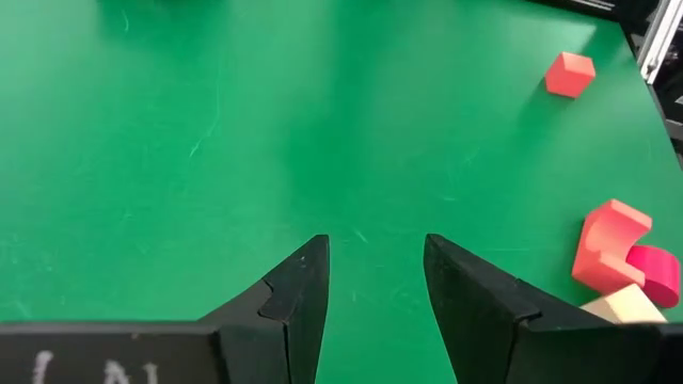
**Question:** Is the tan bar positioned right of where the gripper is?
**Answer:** Yes.

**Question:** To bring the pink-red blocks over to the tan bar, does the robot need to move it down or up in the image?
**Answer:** Down.

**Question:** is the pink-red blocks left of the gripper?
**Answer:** No.

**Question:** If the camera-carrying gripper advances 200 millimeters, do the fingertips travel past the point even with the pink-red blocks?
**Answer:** Yes.

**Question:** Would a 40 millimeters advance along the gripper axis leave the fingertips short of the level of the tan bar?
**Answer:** Yes.

